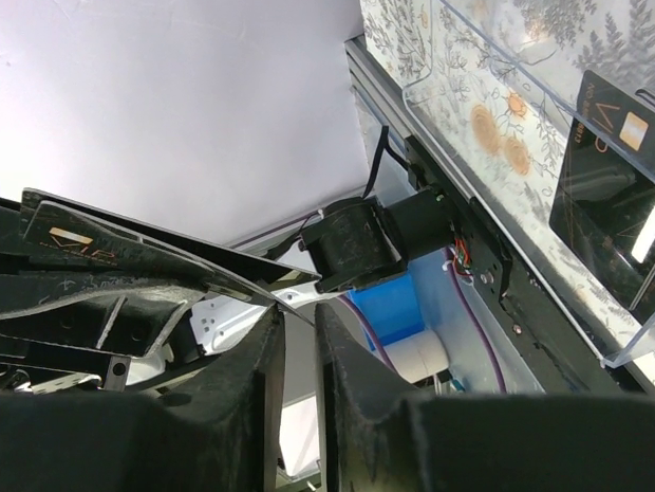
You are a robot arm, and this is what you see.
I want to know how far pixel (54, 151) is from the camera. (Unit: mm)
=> Roughly 608mm.
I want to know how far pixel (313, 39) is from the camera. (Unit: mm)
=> Roughly 624mm.
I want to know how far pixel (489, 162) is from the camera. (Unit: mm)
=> Roughly 367mm.
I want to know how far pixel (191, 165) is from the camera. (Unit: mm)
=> Roughly 700mm.
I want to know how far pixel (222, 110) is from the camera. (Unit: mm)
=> Roughly 652mm.
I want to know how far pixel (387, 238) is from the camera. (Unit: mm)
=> Roughly 444mm.
